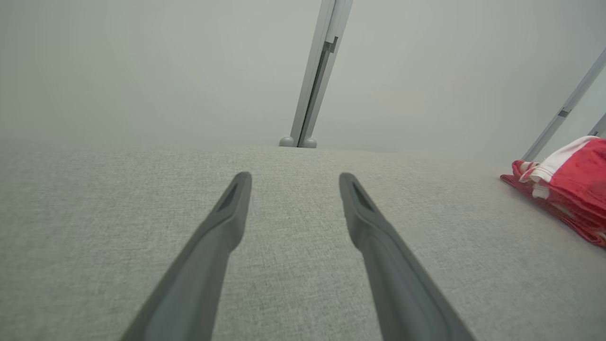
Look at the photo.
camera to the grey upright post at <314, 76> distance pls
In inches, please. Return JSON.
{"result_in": 22.3}
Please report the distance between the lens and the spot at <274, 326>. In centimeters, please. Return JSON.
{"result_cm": 12.4}
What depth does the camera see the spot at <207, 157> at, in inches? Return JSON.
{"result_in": 10.2}
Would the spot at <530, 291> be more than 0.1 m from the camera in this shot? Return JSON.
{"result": true}
